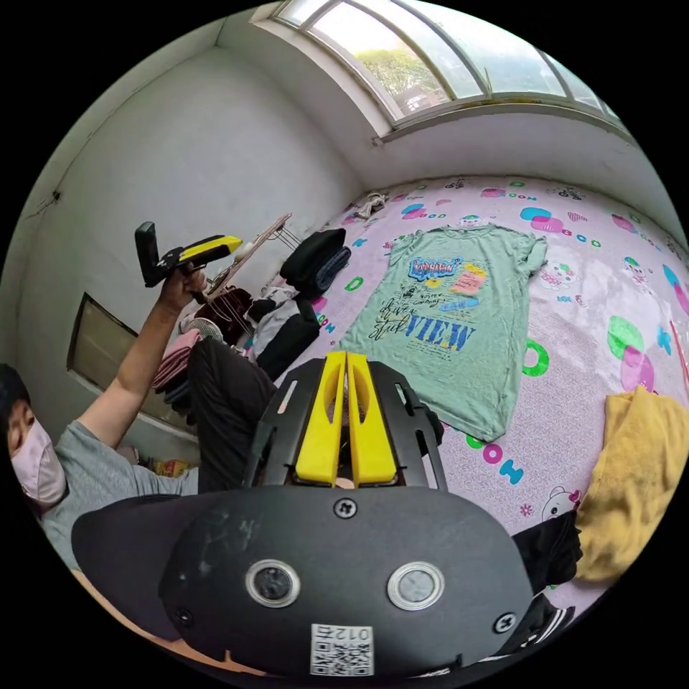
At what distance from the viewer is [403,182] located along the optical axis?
1962mm

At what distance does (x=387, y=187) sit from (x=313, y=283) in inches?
81.64

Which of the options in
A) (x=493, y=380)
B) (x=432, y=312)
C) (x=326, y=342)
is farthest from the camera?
(x=326, y=342)

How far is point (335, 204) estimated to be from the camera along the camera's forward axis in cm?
245.6

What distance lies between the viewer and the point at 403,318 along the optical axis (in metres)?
0.935

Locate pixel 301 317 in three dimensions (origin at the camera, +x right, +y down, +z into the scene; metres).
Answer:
(-0.259, -0.235, 1.298)

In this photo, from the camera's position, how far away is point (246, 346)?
1755mm

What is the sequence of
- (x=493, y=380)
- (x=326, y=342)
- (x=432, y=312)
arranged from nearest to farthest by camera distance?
(x=493, y=380) → (x=432, y=312) → (x=326, y=342)

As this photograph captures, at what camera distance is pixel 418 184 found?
1.747 meters

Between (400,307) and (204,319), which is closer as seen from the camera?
(400,307)

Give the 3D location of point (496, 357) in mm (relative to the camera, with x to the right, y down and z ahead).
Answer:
(552, 15, 600)

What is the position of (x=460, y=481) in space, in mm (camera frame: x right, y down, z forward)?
(362, 390, 483)

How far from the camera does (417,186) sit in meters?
1.723

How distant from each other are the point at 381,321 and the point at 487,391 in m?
0.595

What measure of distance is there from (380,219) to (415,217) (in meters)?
0.431

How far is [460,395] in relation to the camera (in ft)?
2.041

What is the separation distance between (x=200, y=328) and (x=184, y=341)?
415 millimetres

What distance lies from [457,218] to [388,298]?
2.754 ft

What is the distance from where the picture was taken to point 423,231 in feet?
3.965

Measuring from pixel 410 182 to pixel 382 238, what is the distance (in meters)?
1.352

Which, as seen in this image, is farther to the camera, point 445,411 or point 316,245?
point 316,245

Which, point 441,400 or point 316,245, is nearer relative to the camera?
point 441,400

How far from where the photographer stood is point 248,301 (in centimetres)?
210.4
